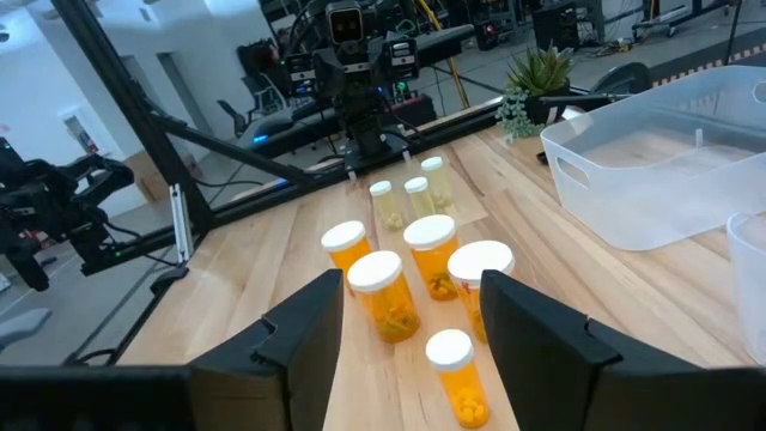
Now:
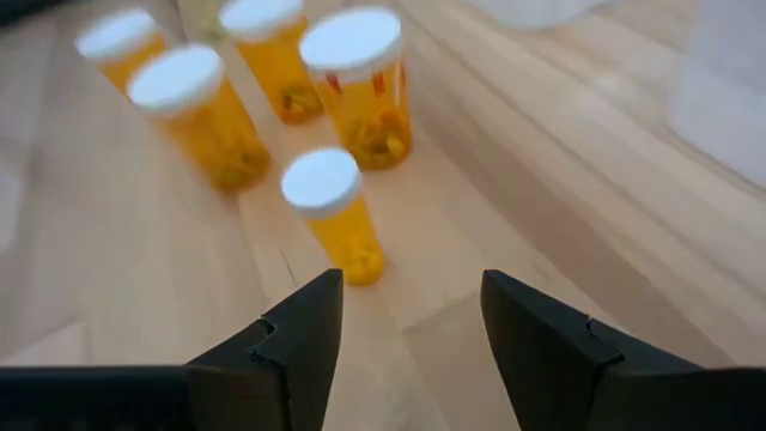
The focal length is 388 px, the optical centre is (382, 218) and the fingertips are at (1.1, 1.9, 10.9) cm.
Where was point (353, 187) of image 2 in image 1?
[469, 356]
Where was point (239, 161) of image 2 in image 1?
[400, 322]
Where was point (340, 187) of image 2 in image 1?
[461, 354]
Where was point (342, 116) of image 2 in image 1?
[470, 306]
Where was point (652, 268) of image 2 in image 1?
out of view
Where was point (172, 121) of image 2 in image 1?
[366, 294]
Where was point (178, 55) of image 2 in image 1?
[375, 253]
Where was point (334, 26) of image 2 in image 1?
[471, 251]
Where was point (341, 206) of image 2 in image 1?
[460, 366]
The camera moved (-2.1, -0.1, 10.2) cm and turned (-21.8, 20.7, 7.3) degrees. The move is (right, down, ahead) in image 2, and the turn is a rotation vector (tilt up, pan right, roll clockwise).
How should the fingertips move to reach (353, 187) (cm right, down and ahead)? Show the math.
Same point in image 1: (469, 356)
Lens distortion: small
Without the rotation = (469, 356) rotated by (21.8, -20.7, -7.3) degrees = (331, 198)
Parallax in x = 331 - 353 = -22 px
Pixels from centre = 331 - 382 = -51 px
Depth = (focal length * move right - pixels from centre * move ahead) / parallax = (388 * (-2.1) - (-51) * 10.2) / (-22) = (-814.8 - (-520.2)) / (-22) = -294.6 / (-22) = 13.4 cm
Right of the camera = (x - centre x) * depth / focal length = (353 - 382) * 13.4 / 388 = -1.0 cm
Down from the camera = (y - centre y) * depth / focal length = (187 - 218) * 13.4 / 388 = -1.1 cm
From the fingertips = (right, down, depth) - fingertips = (-1.0, -1.1, 13.4) - (1.1, 1.9, 10.9) = (-2.1, -3.0, 2.5) cm
Between the fingers? no
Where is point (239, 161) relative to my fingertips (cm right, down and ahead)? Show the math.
Same point in image 1: (400, 322)
Lens distortion: small
Without the rotation = (400, 322) rotated by (21.8, -20.7, -7.3) degrees = (260, 178)
Parallax in x = 260 - 239 = 21 px
Pixels from centre = 260 - 382 = -122 px
Depth = (focal length * move right - pixels from centre * move ahead) / parallax = (388 * (-2.1) - (-122) * 10.2) / 21 = (-814.8 - (-1244.4)) / 21 = 429.6 / 21 = 20.5 cm
Right of the camera = (x - centre x) * depth / focal length = (239 - 382) * 20.5 / 388 = -7.6 cm
Down from the camera = (y - centre y) * depth / focal length = (161 - 218) * 20.5 / 388 = -3.0 cm
From the fingertips = (right, down, depth) - fingertips = (-7.6, -3.0, 20.5) - (1.1, 1.9, 10.9) = (-8.7, -4.9, 9.6) cm
Between the fingers? no
